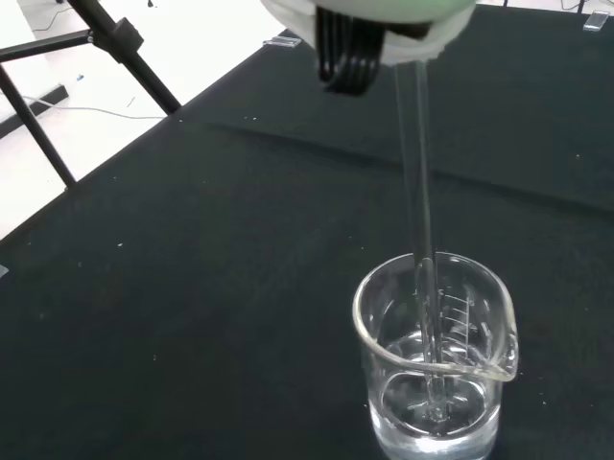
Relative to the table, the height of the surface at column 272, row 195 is 0mm.
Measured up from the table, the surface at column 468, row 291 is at 82mm.
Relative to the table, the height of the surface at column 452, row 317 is 58mm.
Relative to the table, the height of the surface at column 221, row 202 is 0mm.
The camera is 296mm above the table.
